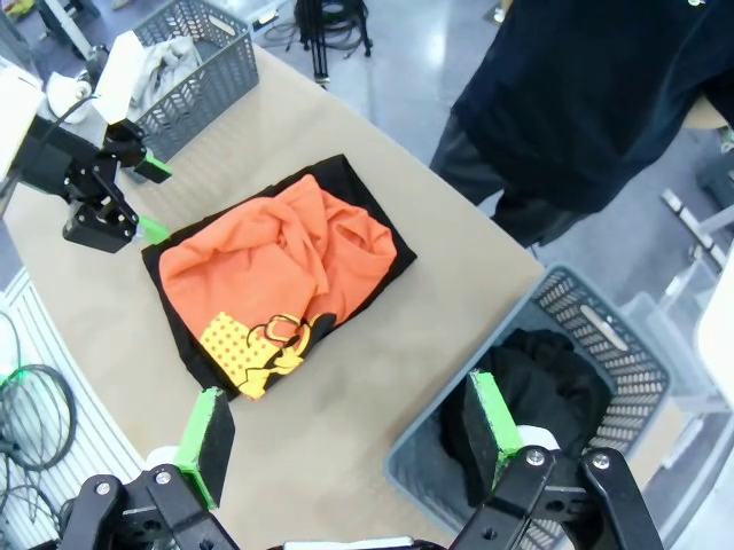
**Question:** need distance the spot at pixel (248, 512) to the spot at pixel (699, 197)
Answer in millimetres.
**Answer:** Best guess: 2247 mm.

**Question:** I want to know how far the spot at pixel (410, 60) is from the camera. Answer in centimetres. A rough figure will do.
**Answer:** Looks like 173 cm.

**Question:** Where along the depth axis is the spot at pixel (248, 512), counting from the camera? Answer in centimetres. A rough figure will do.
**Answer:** It's about 48 cm away.

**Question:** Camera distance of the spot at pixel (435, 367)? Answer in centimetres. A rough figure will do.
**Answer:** The depth is 53 cm.

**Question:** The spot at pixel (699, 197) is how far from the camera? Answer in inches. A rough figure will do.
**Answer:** The spot at pixel (699, 197) sits about 62 in away.

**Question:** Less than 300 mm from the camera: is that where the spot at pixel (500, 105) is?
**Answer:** Nope

